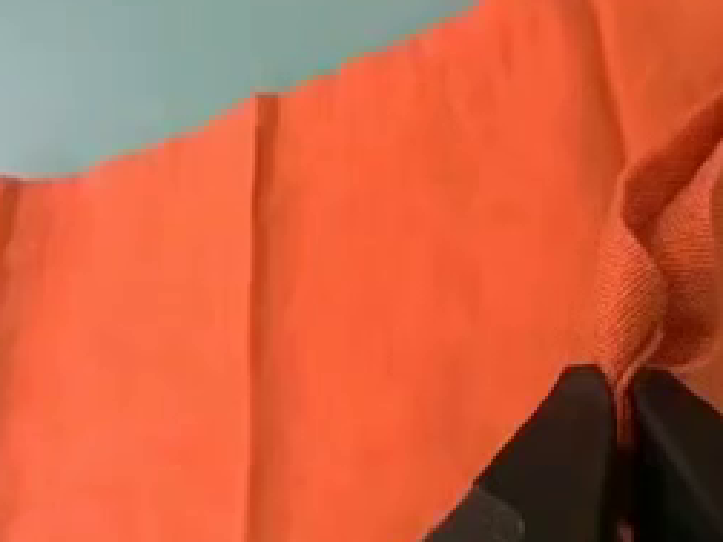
Query: Of the two, the spot at (317, 225) and the spot at (687, 15), which is closest to the camera?
Result: the spot at (687, 15)
Query: The spot at (199, 299) is how far from the spot at (687, 15)? Roughly is fine.
Result: 16 centimeters
Query: Which is more close to camera, the spot at (672, 517) or the spot at (199, 299)?
Result: the spot at (672, 517)
Query: How far off is the spot at (311, 388) from whoever took this picture? Roughly is fine.
Result: 25 centimeters
